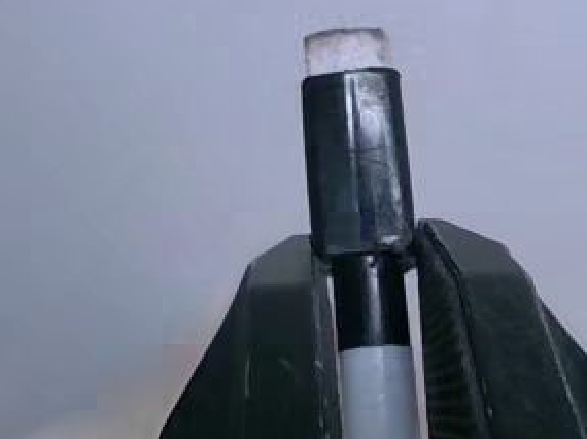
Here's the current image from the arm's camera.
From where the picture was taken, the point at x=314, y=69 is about 11 cm away.
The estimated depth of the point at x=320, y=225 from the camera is 10 cm.
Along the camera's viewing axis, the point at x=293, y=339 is 7 cm out.
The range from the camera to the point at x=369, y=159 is 10 cm.
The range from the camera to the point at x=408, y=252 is 10 cm.
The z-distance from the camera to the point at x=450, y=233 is 9 cm.
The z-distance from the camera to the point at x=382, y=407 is 10 cm.
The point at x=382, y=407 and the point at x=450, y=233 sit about 2 cm from each other.
